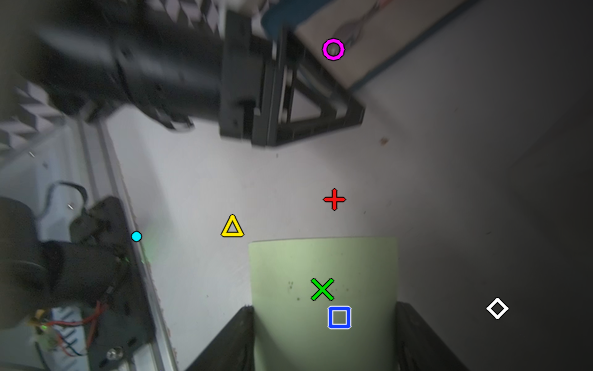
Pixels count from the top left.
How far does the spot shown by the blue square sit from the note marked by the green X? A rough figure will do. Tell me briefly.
approx 10mm
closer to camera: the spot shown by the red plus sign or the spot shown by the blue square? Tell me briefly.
The nearer one is the spot shown by the blue square.
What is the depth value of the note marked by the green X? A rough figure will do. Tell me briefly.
It's 70mm away.
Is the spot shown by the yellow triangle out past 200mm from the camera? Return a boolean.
true
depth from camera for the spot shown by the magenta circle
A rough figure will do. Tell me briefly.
Somewhere near 294mm.
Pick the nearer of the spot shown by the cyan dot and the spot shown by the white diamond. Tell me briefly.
It's the spot shown by the white diamond.
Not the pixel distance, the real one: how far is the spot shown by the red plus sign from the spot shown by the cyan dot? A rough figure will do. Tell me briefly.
~261mm
